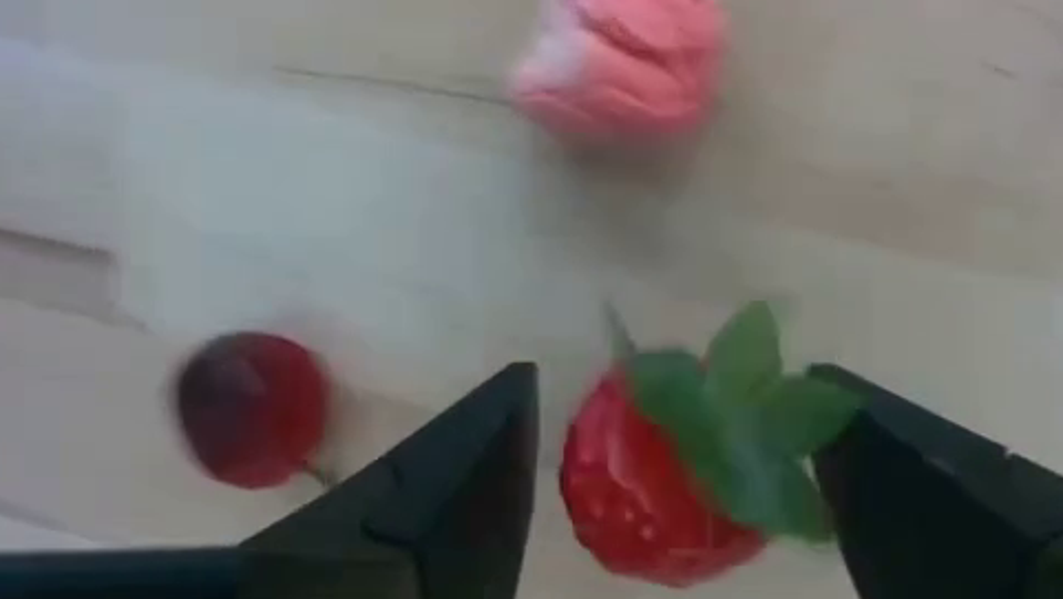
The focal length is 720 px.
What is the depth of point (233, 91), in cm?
10.9
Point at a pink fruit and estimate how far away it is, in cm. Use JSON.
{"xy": [622, 32], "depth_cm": 8.2}
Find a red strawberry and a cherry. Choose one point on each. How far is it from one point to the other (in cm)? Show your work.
Red strawberry: pixel (648, 485), depth ≈ 9.2 cm
Cherry: pixel (250, 407), depth ≈ 10.5 cm
Gap across the image ≈ 5.8 cm
Depth gap = 10.5 - 9.2 = 1.3 cm
Total distance = √(gap across the image² + depth gap²) = √(5.8² + 1.3²) = 5.9 cm
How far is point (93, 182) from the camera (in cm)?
11.5
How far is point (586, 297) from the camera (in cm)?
11.1
